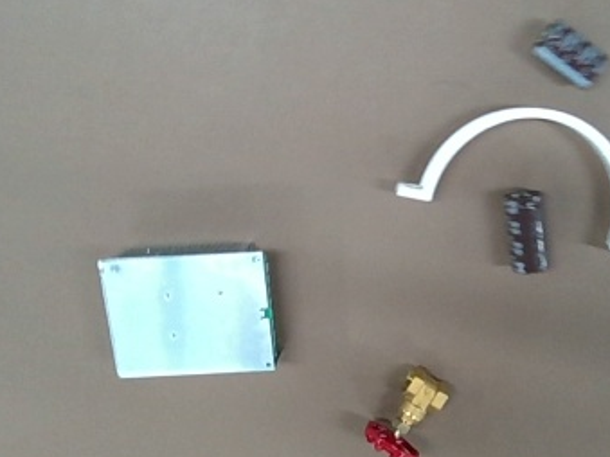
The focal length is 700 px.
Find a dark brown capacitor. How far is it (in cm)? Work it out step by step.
Pixel: (522, 202)
Edges: (522, 189), (529, 273)
Apparent size = √((529 - 522)² + (273 - 189)²) = 84 px
Real size ≈ 6.6 cm
Distance = focal length × real size / apparent size = 700 × 6.6 / 84 = 55.0 cm
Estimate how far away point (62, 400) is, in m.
0.610
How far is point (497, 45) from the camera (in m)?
0.528
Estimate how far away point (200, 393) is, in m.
0.606
